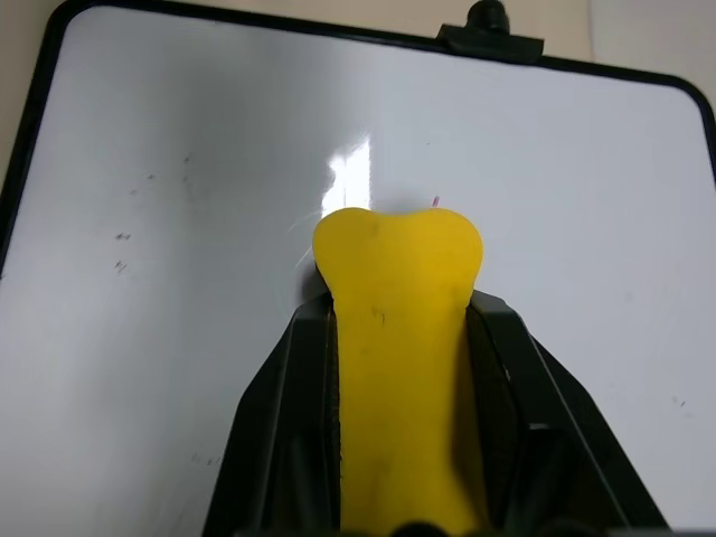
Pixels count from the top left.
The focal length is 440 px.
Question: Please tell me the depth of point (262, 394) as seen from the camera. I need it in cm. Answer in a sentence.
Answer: I'd estimate 6.9 cm.

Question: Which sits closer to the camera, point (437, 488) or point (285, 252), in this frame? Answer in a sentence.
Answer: Point (437, 488) is the nearer one.

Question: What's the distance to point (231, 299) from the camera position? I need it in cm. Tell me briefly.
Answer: 10.6 cm from the camera.

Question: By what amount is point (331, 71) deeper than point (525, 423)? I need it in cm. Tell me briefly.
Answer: 6.1 cm.

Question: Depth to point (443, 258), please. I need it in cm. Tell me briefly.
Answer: Maybe 9.2 cm.

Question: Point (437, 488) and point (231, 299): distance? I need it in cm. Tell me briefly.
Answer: Somewhere around 6.1 cm.

